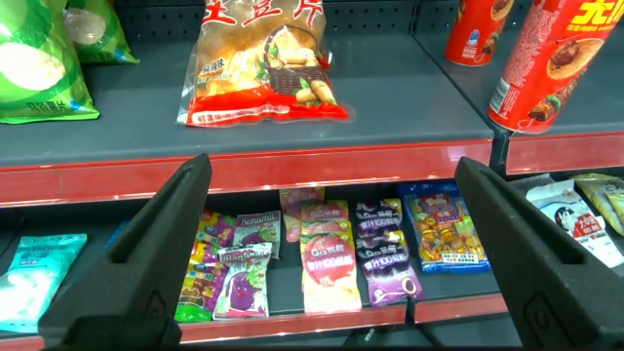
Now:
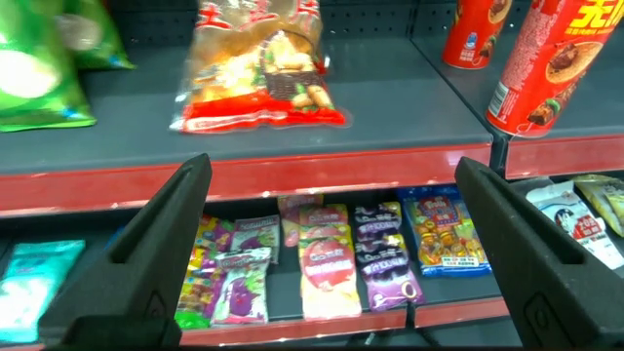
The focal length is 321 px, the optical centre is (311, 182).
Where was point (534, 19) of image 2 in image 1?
[536, 16]
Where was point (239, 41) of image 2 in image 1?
[243, 36]
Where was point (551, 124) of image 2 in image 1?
[552, 120]
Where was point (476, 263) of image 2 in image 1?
[476, 260]
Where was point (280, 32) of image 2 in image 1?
[284, 27]
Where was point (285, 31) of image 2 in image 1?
[288, 26]
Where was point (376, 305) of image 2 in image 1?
[377, 300]
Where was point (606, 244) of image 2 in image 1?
[606, 242]
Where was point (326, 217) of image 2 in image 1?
[327, 214]
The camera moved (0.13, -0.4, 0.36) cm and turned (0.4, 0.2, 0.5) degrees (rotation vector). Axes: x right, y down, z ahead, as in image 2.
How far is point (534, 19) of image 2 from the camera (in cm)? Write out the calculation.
In image 1: (536, 16)
Lens distortion: small
With the camera's turn undone = (536, 16) rotated by (-0.4, -0.2, -0.5) degrees = (532, 17)
Parallax in x = 532 - 534 = -2 px, too small to triangulate
Estimated depth ≈ 28.8 cm
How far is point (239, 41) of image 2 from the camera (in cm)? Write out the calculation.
In image 1: (243, 36)
Lens distortion: small
With the camera's turn undone = (243, 36) rotated by (-0.4, -0.2, -0.5) degrees = (241, 39)
Parallax in x = 241 - 239 = 2 px, too small to triangulate
Estimated depth ≈ 34.0 cm
